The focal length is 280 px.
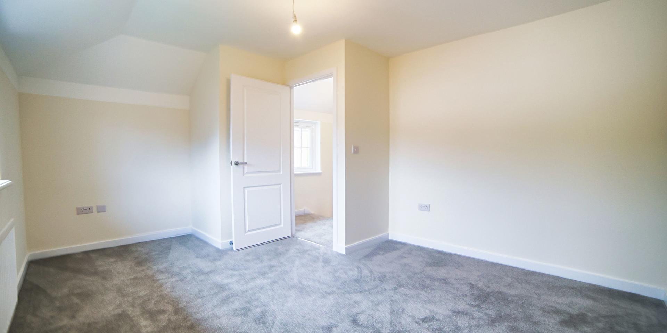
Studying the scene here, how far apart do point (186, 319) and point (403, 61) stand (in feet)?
11.2

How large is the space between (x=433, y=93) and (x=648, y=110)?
5.70 ft

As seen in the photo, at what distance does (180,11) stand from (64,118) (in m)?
1.96

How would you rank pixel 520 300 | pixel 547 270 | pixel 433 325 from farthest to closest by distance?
pixel 547 270 → pixel 520 300 → pixel 433 325

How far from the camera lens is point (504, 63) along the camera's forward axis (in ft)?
9.18

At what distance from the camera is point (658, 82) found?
2.15 m

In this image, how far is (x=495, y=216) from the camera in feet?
9.48

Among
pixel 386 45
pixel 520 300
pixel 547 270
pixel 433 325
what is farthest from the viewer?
pixel 386 45

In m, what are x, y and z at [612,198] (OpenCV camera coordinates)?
(2.31, 0.27, 2.32)

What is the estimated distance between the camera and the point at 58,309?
2.01m

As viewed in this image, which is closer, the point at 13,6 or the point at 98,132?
the point at 13,6

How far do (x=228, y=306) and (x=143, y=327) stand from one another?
51 centimetres

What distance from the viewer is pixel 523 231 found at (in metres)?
2.73

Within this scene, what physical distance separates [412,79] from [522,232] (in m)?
2.06

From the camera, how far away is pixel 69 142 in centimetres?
316

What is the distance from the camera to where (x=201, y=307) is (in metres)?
2.03

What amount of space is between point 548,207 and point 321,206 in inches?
149

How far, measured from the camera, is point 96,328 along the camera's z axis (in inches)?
70.4

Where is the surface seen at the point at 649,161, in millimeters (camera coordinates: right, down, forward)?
(2468, -42, 2195)

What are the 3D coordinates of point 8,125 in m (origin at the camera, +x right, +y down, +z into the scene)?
(-2.80, -0.36, 2.42)

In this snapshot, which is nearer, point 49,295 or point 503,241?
point 49,295

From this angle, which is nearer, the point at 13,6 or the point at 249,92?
the point at 13,6

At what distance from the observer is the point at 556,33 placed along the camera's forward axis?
2.52m
